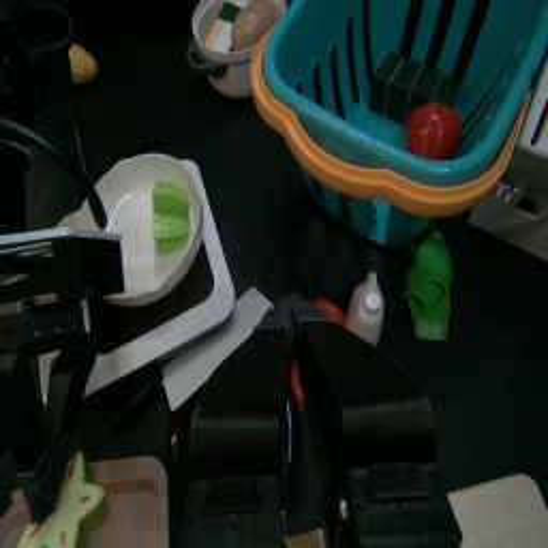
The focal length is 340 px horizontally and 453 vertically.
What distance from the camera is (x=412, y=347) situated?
286 mm

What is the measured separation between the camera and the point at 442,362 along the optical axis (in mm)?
279

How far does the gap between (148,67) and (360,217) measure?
0.370 meters

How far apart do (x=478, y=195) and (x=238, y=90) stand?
298mm

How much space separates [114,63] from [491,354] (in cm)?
55.7

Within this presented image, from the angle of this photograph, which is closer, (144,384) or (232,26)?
(144,384)

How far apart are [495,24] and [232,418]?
1.316 feet

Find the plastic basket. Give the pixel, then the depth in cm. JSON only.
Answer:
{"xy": [343, 131], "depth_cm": 22.2}

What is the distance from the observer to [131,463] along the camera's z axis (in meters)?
0.265

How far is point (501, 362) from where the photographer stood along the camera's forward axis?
27.4cm

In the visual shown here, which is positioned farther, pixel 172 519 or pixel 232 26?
pixel 232 26

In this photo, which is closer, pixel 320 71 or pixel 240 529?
pixel 240 529

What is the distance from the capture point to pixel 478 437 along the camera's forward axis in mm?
254

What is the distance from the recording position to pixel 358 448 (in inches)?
2.78

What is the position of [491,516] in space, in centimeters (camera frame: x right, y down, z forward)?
(9.8, 8.3, 15.1)

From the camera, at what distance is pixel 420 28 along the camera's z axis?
1.221 feet

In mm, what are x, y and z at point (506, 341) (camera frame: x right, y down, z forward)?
(195, 44, 281)

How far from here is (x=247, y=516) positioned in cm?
6.7
